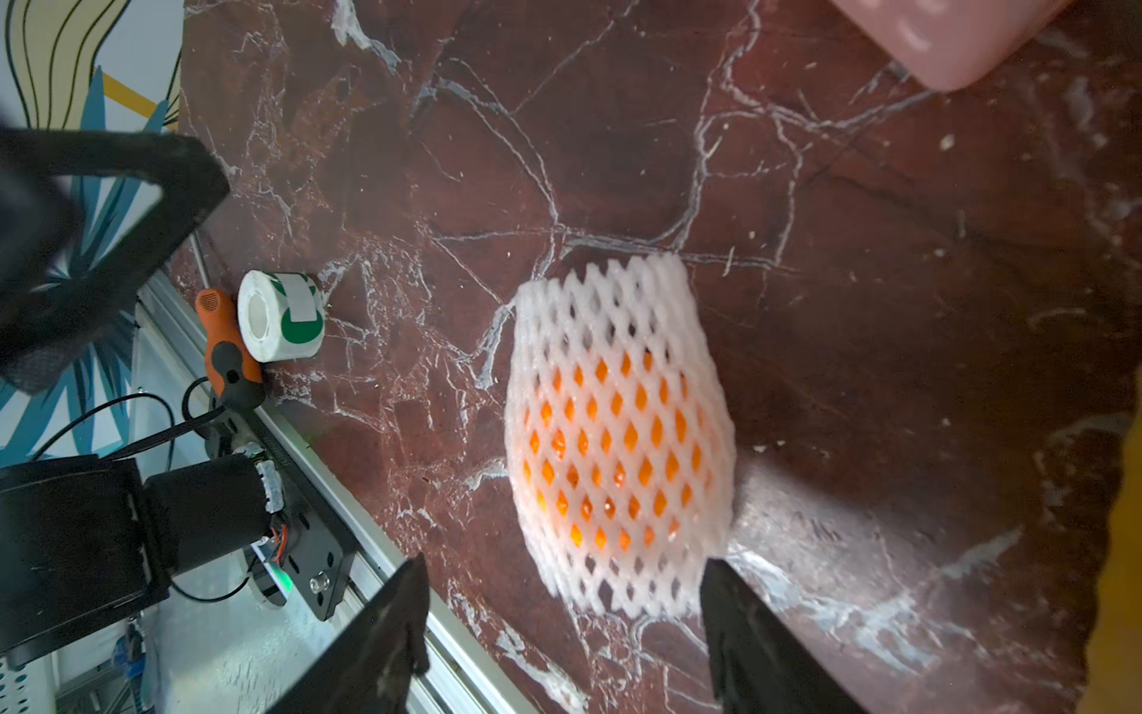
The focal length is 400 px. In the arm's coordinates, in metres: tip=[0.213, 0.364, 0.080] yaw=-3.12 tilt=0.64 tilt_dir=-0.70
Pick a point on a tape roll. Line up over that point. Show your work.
Tape roll: at (279, 301)
Where the gripper would land: (602, 537)
Gap right in the picture ≈ -0.222 m
Gap up in the picture ≈ 0.070 m
Picture right, in the arm's axes = (cos(yaw), sin(yaw)) = (cos(-3.12), sin(-3.12)) = (-1.000, -0.022)
Picture up, in the arm's axes = (-sin(yaw), cos(yaw)) = (0.022, -1.000)
Move = gap right × picture right + gap up × picture up = -0.222 × (-1.000, -0.022) + 0.070 × (0.022, -1.000) = (0.224, -0.065) m
New position = tip + move = (0.213, 0.364) + (0.224, -0.065) = (0.437, 0.299) m
Distance to move = √(0.224² + (-0.065)²) = 0.233 m
Lined up to begin with (within 0.02 m)? 0.233 ≥ 0.02, so no
